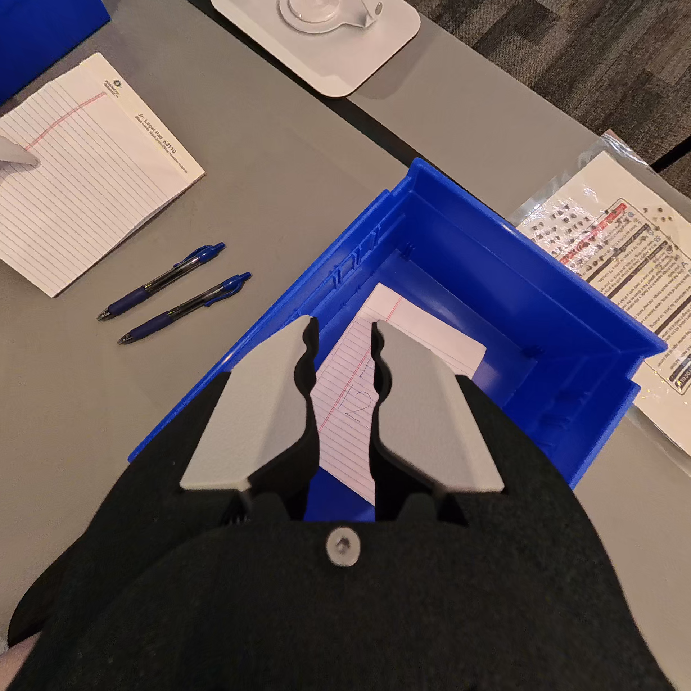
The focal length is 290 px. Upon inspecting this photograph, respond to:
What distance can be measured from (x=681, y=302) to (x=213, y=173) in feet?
1.694

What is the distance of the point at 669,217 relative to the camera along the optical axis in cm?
31.7

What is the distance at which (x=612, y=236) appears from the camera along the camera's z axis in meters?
0.313

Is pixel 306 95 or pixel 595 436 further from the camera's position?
pixel 306 95

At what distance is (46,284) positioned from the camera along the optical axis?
11.48 inches

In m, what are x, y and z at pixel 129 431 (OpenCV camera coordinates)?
(-0.204, 0.081, 0.274)

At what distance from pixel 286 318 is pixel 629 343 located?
0.242 metres

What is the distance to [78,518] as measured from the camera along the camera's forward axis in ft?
0.856

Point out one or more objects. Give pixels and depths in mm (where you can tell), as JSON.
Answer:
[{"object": "loose lined sheet", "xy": [422, 336]}, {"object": "bin", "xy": [523, 261], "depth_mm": 213}, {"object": "clear bag", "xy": [635, 284]}, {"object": "white tray", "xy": [336, 48], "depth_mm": 344}]

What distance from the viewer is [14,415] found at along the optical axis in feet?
0.900

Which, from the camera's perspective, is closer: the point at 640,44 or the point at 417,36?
the point at 417,36

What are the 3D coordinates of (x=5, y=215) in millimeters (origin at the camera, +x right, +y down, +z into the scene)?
(-320, -123, 273)

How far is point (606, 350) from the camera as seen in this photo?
22.0 cm

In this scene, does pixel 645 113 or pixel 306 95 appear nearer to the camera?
pixel 306 95

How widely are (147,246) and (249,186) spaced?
0.411 feet

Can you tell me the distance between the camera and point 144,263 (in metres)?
0.301

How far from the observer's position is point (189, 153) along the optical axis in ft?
1.046

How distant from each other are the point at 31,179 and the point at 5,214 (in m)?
0.041
